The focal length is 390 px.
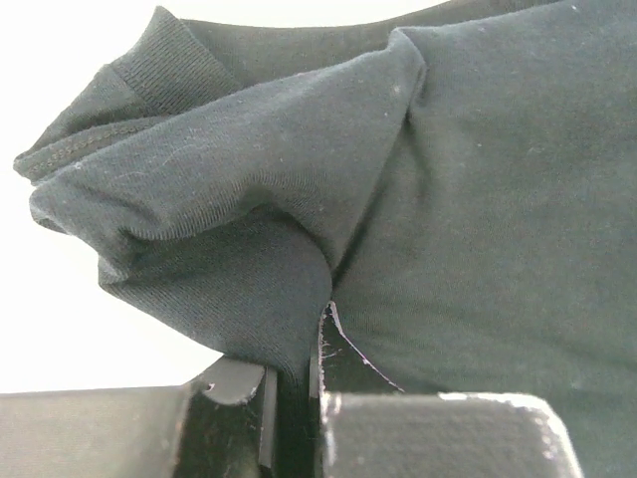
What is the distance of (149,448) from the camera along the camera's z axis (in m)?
0.030

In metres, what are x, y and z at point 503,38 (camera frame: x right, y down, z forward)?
(0.065, -0.075, 0.141)

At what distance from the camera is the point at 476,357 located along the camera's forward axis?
169 mm

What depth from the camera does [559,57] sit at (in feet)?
0.462

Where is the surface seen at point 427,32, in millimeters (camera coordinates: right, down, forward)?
(37, -77, 141)

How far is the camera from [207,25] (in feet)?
0.446

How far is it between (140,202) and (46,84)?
0.443ft

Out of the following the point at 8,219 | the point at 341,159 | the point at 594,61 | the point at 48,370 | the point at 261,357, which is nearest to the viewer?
the point at 261,357

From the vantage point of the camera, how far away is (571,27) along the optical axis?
5.50 inches

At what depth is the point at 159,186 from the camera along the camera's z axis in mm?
85

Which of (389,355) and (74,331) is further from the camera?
(74,331)

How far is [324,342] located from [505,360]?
111 millimetres

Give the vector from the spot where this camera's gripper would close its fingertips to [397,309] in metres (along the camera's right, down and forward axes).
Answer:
(0.039, 0.004, 0.014)

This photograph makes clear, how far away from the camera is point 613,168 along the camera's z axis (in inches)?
5.93

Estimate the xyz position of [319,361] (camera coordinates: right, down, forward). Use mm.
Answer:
(-1, 26, 85)

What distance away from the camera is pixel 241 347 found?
0.290 feet

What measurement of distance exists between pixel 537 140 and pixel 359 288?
0.294 ft

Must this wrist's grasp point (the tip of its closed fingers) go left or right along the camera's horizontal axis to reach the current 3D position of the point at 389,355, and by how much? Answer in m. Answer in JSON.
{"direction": "right", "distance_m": 0.036}

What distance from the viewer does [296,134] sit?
107 mm

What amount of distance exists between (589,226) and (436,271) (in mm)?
66

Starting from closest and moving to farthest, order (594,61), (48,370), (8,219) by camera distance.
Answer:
(594,61)
(8,219)
(48,370)

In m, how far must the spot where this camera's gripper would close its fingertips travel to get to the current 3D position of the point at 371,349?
0.040

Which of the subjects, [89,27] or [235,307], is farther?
[89,27]

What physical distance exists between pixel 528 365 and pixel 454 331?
0.129 ft

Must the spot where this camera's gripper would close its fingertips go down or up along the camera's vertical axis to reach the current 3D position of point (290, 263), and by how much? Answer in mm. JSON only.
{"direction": "up", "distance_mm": 19}

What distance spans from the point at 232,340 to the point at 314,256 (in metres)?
0.039

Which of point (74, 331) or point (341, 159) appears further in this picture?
point (74, 331)
